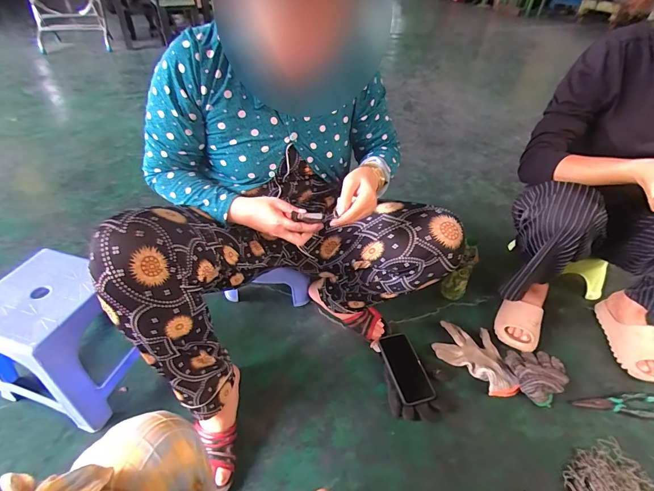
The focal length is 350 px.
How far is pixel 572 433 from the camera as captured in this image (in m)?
0.757

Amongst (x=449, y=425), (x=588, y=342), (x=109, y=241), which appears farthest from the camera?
(x=588, y=342)

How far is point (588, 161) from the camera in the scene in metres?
0.663

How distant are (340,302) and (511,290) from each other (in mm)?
401

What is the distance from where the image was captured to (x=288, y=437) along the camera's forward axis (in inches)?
29.19

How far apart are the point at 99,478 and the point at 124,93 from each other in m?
2.430

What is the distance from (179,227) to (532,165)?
750 mm

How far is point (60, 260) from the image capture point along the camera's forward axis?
0.737m

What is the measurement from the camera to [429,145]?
5.943ft

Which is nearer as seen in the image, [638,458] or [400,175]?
[638,458]

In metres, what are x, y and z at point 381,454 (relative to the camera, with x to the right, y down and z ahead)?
(0.114, 0.436, 0.727)

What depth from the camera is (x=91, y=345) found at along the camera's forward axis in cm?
84.3

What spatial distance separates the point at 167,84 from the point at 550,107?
0.777 meters

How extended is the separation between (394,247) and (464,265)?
1.193 feet

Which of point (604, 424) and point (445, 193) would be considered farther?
point (445, 193)

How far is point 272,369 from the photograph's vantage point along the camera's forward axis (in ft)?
2.799

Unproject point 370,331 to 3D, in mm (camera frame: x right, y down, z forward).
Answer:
(114, 224, 912)

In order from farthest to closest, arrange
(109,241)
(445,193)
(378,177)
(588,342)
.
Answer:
(445,193) > (588,342) > (378,177) > (109,241)

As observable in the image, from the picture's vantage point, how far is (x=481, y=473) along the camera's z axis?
70.7 cm

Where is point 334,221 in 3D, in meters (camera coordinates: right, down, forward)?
(0.012, -0.039, 0.565)

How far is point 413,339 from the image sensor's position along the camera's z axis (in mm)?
919

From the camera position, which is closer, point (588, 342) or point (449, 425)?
point (449, 425)

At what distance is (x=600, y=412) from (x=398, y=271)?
23.33 inches
